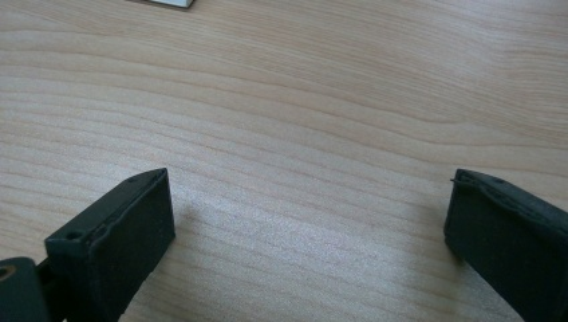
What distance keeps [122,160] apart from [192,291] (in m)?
0.056

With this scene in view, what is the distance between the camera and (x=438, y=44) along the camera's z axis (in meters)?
0.136

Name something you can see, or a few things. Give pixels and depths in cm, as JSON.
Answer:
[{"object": "table", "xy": [302, 101], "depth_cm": 12.3}]

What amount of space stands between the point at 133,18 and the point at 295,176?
11.7 cm

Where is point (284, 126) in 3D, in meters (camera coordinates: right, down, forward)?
(0.000, -0.014, 0.117)

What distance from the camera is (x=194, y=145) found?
0.113 metres

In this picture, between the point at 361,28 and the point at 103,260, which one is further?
the point at 361,28

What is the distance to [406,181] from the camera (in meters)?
0.107

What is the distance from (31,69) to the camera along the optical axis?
0.427 feet

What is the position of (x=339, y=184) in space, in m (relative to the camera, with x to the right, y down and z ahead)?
(0.020, 0.009, 0.107)

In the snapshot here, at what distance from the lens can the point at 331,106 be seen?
0.398 feet

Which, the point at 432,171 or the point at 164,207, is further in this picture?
the point at 432,171

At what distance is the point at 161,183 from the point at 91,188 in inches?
1.86

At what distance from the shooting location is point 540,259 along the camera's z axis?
0.058 meters

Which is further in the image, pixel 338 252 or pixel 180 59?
pixel 180 59

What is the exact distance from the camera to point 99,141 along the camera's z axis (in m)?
0.114

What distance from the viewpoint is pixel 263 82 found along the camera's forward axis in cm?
12.7
